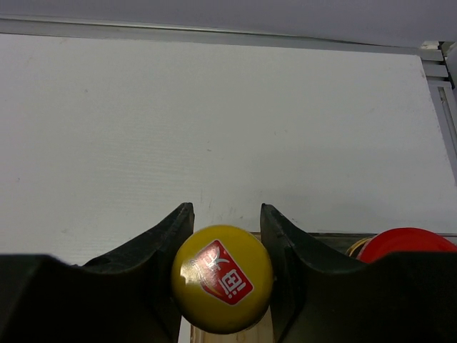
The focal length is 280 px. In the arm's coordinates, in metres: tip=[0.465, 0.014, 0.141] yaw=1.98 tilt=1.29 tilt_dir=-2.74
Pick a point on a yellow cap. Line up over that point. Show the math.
Yellow cap: pixel (221, 271)
Where the gripper would land: (225, 252)
Gap right in the image ≈ -0.002 m
Gap up in the image ≈ -0.036 m
Image right, in the arm's axes = (cos(yaw), sin(yaw)) = (cos(1.98), sin(1.98)) = (-0.398, 0.917)
Image up, in the arm's axes = (-sin(yaw), cos(yaw)) = (-0.917, -0.398)
Move = gap right * image right + gap up * image up = -0.002 * (-0.398, 0.917) + (-0.036) * (-0.917, -0.398) = (0.034, 0.012) m
Goal = tip + move = (0.465, 0.014) + (0.034, 0.012) = (0.499, 0.026) m
Distance to move = sqrt(0.034^2 + 0.012^2) = 0.036 m
Already lined up (within 0.02 m)? 0.036 >= 0.02, so no
